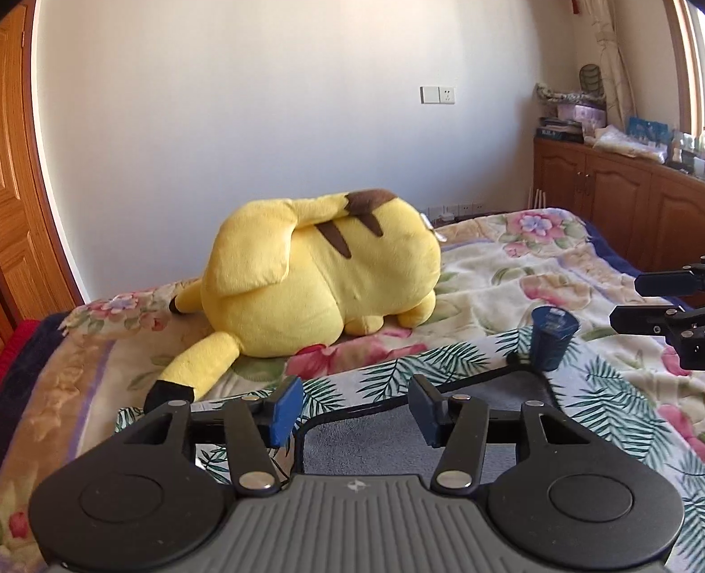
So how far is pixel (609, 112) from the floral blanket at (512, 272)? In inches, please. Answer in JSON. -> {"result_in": 54}
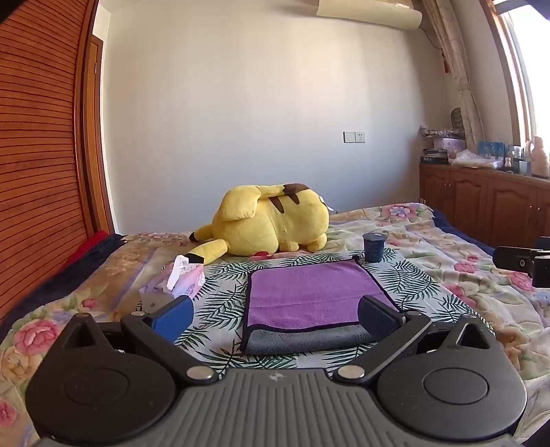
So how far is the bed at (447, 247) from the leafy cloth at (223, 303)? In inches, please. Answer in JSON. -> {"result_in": 29}
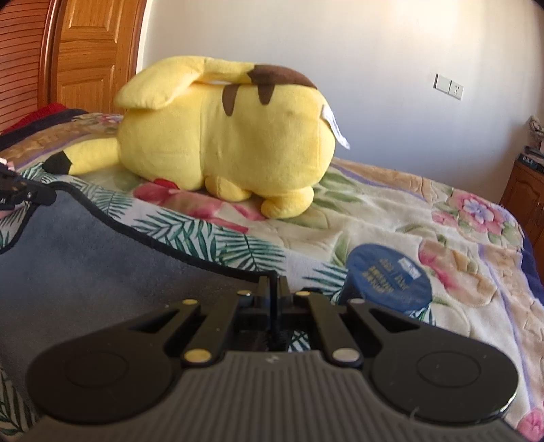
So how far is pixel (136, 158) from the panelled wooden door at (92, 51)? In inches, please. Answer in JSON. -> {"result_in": 53}
